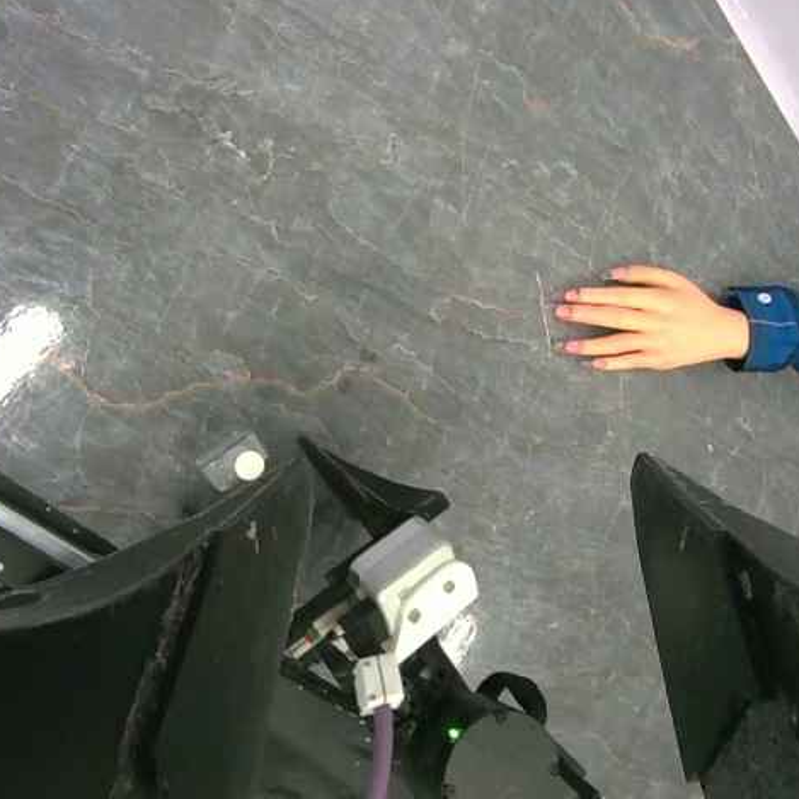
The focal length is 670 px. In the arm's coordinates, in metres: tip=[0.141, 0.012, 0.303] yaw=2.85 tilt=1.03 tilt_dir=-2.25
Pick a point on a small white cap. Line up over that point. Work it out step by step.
Small white cap: pixel (251, 462)
Spot straight below the gripper: (213, 439)
Offset right in the picture ≈ 0.009 m
Offset up in the picture ≈ -0.011 m
Picture right, in the arm's axes = (cos(yaw), sin(yaw)) = (cos(2.85), sin(2.85)) = (-0.958, 0.287)
Picture up, in the arm's axes = (-sin(yaw), cos(yaw)) = (-0.287, -0.958)
Move = offset right × picture right + offset up × picture up = 0.009 × (-0.958, 0.287) + (-0.011) × (-0.287, -0.958) = (-0.005, 0.013) m
Target = tip + move = (0.141, 0.012) + (-0.005, 0.013) = (0.136, 0.025) m
Distance to move = √((-0.005)² + 0.013²) = 0.014 m
Already lined up (within 0.02 m)? 0.014 < 0.02, so yes
